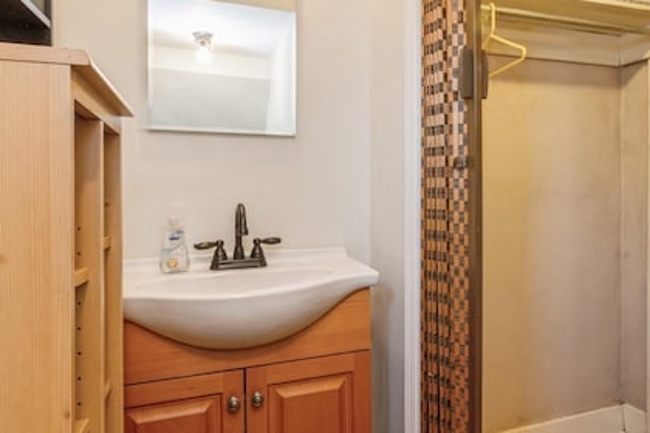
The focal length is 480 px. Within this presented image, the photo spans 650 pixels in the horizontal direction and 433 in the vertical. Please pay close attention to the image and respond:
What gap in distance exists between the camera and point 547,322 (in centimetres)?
193

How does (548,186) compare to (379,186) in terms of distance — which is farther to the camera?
(548,186)

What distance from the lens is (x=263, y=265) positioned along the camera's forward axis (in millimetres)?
1557

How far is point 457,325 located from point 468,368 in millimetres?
109

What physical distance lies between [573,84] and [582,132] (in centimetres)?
21

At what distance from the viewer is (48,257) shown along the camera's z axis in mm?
668

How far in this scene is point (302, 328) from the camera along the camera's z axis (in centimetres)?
125

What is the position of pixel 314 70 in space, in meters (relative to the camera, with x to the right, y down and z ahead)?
(-0.03, -0.51, 1.68)

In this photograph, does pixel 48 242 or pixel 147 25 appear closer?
pixel 48 242

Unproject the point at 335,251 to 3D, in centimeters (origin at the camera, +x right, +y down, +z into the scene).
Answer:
(4, 12, 169)

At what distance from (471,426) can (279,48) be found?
129 centimetres

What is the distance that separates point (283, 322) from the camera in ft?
3.87

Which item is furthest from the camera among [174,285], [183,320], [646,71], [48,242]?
[646,71]

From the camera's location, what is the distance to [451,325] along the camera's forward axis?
122 cm

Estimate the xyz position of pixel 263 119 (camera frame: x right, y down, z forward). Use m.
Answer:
(-0.19, -0.32, 1.63)

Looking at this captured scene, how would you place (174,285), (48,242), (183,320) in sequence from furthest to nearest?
(174,285), (183,320), (48,242)

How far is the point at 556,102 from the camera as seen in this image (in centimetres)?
192

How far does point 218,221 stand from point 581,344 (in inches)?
62.9

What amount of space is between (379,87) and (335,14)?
327mm

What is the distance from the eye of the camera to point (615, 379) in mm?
2008

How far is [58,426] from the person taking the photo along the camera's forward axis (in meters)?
0.67

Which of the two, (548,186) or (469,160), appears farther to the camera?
(548,186)

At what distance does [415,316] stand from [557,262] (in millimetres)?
958
